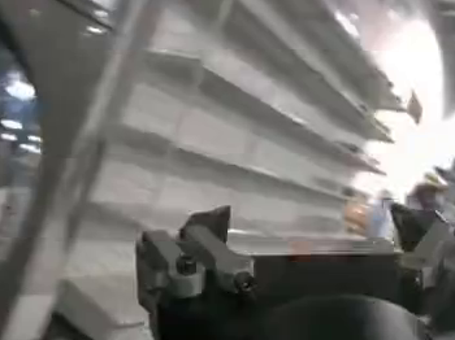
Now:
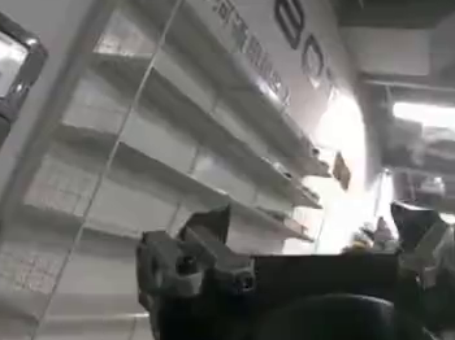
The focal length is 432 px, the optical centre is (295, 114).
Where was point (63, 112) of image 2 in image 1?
[150, 38]
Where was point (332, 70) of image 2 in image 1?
[408, 0]
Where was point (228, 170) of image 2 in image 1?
[303, 101]
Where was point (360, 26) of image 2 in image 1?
out of view
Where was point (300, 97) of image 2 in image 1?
[375, 29]
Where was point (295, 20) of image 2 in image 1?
out of view
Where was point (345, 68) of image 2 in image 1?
out of view
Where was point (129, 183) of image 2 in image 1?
[212, 110]
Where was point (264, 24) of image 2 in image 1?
out of view
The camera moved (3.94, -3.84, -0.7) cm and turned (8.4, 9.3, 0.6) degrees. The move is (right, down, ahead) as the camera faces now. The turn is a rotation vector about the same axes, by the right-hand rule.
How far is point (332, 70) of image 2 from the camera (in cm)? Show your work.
Match in image 1: (408, 0)
Lens distortion: small
Corrected for the turn = (408, 0) rotated by (-8.4, -9.3, -0.6) degrees = (333, 67)
Disparity in y = 67 − 70 = -3 px, too small to triangulate
Depth ≈ 521.1 cm
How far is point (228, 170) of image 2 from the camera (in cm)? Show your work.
Match in image 1: (303, 101)
Lens distortion: small
Corrected for the turn = (303, 101) rotated by (-8.4, -9.3, -0.6) degrees = (232, 165)
Disparity in y = 165 − 170 = -5 px, too small to triangulate
Depth ≈ 299.1 cm
